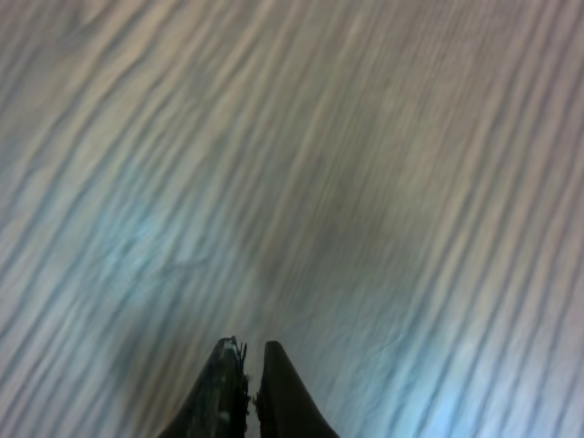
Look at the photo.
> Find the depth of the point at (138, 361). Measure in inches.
5.4 inches
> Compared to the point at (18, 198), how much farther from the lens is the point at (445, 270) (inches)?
0.9 inches
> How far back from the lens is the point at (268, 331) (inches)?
5.7 inches
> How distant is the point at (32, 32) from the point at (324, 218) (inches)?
5.2 inches
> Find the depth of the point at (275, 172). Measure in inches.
5.9 inches
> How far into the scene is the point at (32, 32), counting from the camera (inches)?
5.5 inches
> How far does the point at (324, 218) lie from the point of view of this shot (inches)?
6.0 inches
